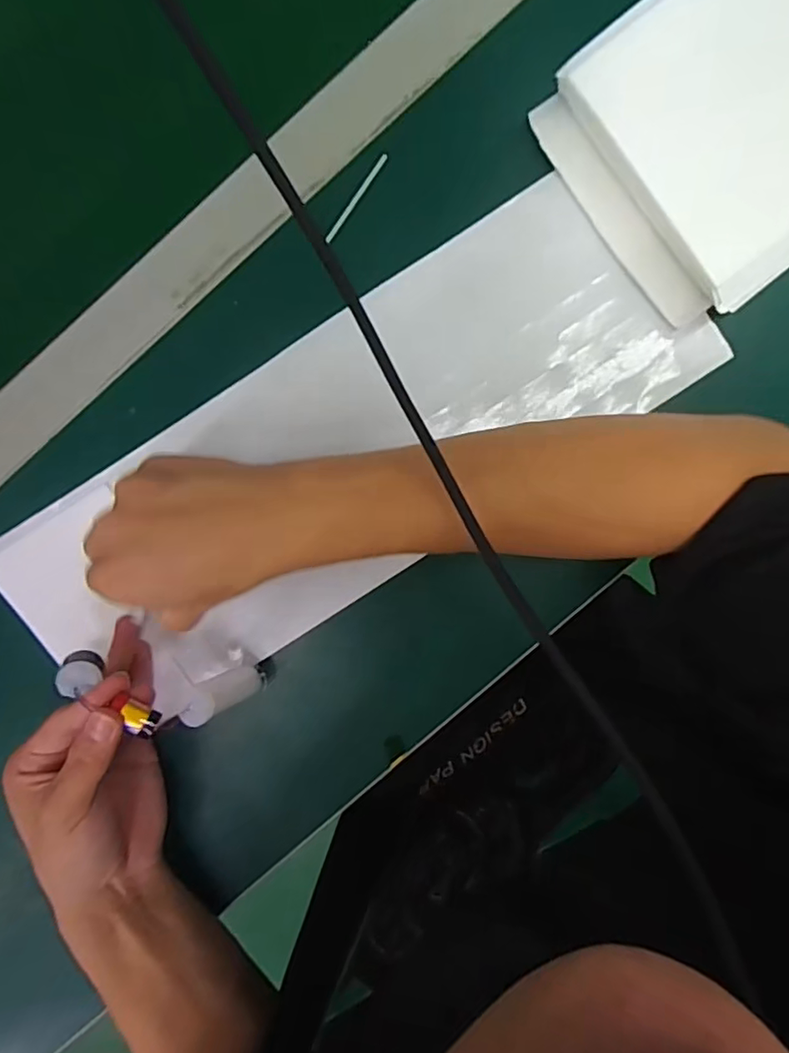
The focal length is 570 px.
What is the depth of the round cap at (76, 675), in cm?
30.8
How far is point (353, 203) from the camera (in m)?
0.336
